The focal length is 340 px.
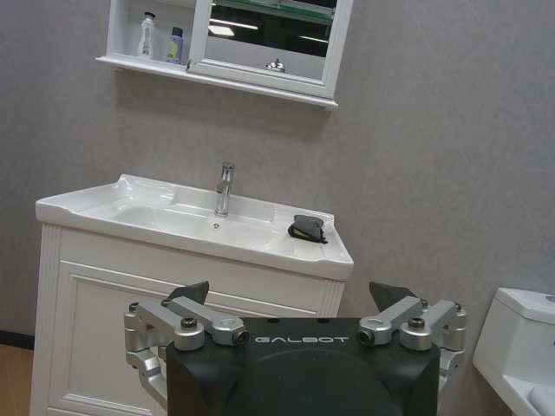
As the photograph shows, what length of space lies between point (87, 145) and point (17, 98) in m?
0.299

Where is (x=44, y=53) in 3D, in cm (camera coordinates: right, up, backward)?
(-81.5, 56.2, -119.9)

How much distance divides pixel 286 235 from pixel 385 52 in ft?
2.331

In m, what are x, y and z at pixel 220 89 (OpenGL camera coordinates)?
(-0.183, 0.426, -1.190)

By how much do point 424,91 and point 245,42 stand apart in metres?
0.632

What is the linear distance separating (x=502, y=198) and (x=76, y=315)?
1420mm

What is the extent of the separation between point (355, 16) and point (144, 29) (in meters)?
0.701

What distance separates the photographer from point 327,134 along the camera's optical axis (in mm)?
1208

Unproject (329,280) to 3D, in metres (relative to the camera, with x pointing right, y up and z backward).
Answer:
(0.136, -0.169, -0.818)

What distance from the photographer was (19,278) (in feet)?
4.495

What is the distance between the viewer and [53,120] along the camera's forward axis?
1240mm

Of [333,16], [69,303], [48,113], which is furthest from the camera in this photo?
[48,113]

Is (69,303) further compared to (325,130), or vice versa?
(325,130)

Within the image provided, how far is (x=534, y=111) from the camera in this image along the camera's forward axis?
1162 mm

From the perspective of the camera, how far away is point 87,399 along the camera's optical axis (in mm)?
915

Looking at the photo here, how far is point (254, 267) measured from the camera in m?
0.821

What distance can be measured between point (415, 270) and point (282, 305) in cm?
68.6

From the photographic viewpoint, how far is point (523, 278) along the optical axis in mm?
1260

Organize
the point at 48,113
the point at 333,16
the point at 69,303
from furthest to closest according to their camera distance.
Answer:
the point at 48,113 > the point at 333,16 > the point at 69,303

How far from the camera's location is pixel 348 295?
130.8 centimetres

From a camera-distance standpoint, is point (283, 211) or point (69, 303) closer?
point (69, 303)

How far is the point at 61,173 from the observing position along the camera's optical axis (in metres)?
1.277
